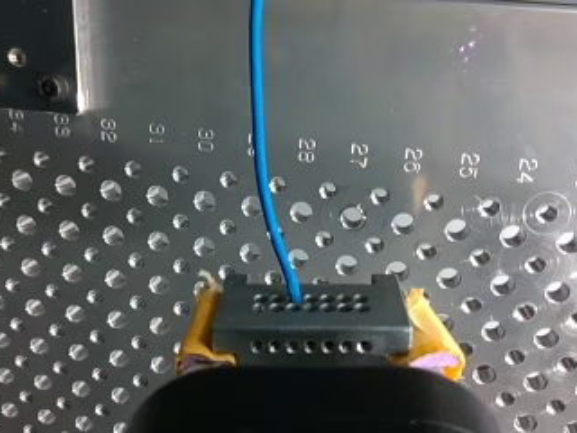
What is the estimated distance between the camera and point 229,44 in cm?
20.1

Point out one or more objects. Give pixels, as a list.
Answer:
- blue cable (265, 181)

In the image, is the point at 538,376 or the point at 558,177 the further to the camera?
the point at 538,376

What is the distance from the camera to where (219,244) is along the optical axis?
226 millimetres

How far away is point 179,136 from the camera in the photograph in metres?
0.215

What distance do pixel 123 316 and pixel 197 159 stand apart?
8.2 cm

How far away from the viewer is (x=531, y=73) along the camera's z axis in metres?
0.185

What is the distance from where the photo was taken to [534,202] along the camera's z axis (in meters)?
0.197

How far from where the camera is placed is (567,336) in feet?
0.686

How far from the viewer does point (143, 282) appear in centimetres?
23.7

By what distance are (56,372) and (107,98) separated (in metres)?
0.135

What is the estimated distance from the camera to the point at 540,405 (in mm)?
219

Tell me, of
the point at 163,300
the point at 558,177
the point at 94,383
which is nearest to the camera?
the point at 558,177

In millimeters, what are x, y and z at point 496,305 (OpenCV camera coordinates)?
(82, 35, 211)

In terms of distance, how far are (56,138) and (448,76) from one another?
0.508 feet

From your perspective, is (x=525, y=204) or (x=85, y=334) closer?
(x=525, y=204)

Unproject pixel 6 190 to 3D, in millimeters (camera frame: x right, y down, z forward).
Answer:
(-121, -11, 237)

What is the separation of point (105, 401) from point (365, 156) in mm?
171
